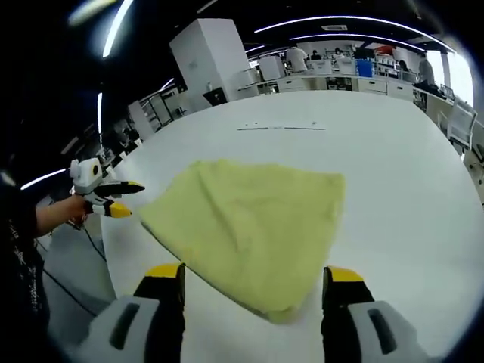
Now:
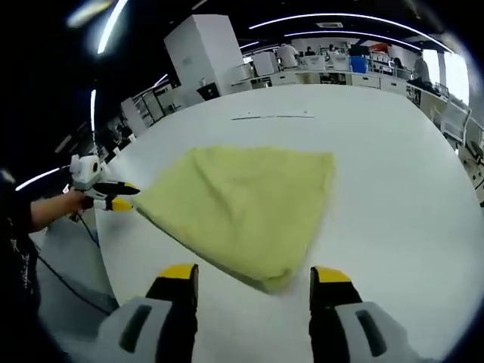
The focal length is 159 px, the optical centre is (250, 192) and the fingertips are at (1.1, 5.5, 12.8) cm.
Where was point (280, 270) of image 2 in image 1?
[287, 304]
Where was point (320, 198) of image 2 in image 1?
[328, 227]
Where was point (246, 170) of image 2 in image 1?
[252, 190]
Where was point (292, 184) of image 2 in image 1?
[299, 208]
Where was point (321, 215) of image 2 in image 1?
[328, 245]
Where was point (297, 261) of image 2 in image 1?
[304, 293]
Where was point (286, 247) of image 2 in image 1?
[293, 279]
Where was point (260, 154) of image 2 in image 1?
[267, 172]
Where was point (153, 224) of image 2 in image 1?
[159, 242]
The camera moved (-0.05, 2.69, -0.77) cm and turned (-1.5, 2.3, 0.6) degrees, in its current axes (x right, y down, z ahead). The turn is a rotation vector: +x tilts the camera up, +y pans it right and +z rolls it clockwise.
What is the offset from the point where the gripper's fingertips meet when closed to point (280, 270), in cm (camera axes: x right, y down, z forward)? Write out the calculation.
Match in image 1: (287, 304)
Lens distortion: too large to triangulate
Depth ≈ 13.2 cm
Right of the camera ≈ 2.8 cm
Down from the camera ≈ 7.2 cm
From the fingertips = (right, down, depth) - fingertips = (2.8, 7.2, 13.2) - (1.1, 5.5, 12.8) = (1.7, 1.7, 0.4) cm
Between the fingers? maybe
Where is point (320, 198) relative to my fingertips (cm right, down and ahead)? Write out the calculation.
Match in image 1: (328, 227)
Lens distortion: too large to triangulate
Depth ≈ 17.7 cm
Right of the camera ≈ 8.3 cm
Down from the camera ≈ 0.7 cm
From the fingertips = (right, down, depth) - fingertips = (8.3, 0.7, 17.7) - (1.1, 5.5, 12.8) = (7.2, -4.8, 4.9) cm
Between the fingers? no
